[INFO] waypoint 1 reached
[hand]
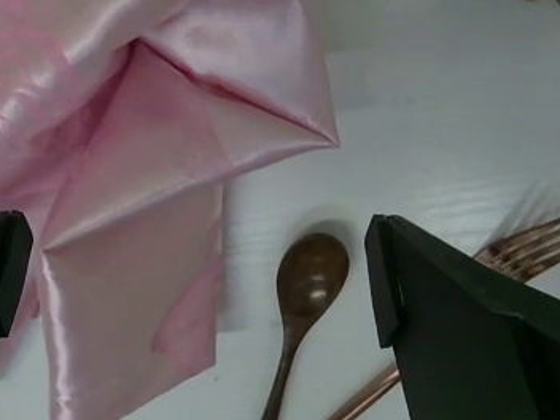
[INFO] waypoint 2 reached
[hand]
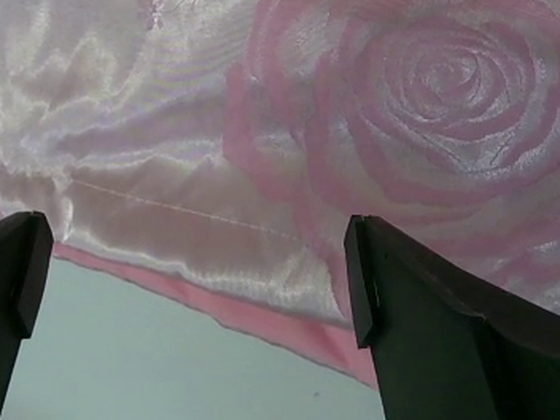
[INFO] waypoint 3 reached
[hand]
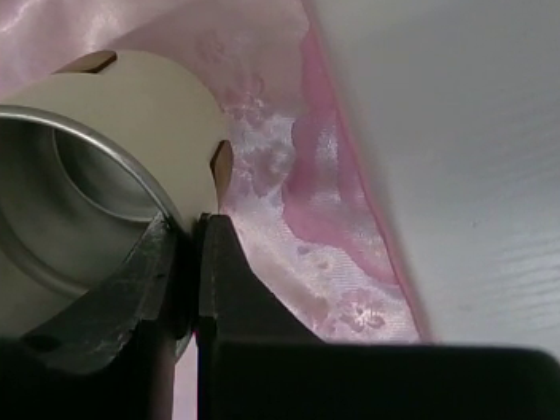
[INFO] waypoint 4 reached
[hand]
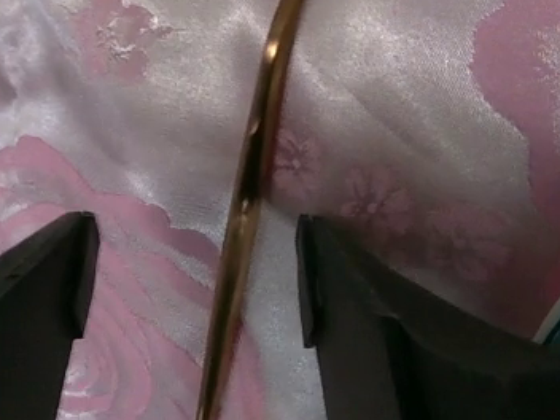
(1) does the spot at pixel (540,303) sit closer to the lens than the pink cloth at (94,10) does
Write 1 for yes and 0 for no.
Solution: 1
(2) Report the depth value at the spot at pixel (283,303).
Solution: 16.1 centimeters
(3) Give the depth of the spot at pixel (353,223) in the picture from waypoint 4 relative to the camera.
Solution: 14.5 centimeters
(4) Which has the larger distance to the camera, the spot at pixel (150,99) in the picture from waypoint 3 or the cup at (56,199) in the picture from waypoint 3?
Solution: the cup at (56,199) in the picture from waypoint 3
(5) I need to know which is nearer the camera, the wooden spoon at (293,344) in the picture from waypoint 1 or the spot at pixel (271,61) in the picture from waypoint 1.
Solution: the spot at pixel (271,61) in the picture from waypoint 1
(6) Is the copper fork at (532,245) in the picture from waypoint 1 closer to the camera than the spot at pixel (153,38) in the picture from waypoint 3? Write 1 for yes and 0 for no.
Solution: 0
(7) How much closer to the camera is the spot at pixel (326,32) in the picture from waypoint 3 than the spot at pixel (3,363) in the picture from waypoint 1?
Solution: 12.9 centimeters
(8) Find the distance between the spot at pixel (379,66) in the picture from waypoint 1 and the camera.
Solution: 26.6 centimeters
